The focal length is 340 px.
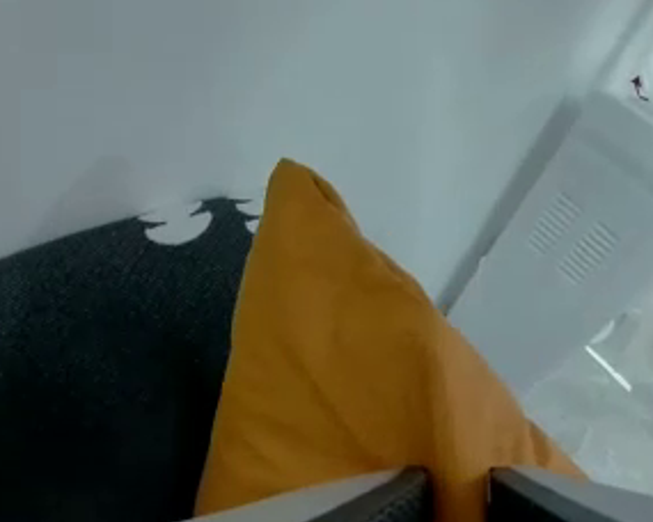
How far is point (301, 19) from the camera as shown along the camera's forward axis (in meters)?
0.214

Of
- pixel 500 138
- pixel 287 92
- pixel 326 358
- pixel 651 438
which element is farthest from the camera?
pixel 651 438

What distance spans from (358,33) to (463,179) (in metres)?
0.293

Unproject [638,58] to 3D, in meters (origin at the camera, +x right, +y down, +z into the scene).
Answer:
(0.489, -0.383, 0.394)

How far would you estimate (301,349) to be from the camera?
0.134m

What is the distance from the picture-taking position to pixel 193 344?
24.9 centimetres

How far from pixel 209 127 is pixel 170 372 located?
0.163 meters

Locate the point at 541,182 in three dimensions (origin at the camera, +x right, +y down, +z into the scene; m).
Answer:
(0.365, -0.152, 0.523)

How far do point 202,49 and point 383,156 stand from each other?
20.1 centimetres

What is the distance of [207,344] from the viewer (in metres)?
0.254

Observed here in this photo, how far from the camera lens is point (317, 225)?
0.144 metres

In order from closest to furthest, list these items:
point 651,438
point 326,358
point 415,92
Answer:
point 326,358, point 415,92, point 651,438

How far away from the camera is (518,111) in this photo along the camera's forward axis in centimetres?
41.6

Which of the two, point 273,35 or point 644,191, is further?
point 644,191

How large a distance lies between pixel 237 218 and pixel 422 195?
0.257 m

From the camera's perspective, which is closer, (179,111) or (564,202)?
(179,111)

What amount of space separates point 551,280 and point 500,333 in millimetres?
185

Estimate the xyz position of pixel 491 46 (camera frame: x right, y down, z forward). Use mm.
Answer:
(152, -231, 307)

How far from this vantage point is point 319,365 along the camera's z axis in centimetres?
12.9

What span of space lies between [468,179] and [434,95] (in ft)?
0.635

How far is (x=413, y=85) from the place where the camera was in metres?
0.302

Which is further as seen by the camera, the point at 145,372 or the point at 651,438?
the point at 651,438

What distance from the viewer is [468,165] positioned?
45.0cm
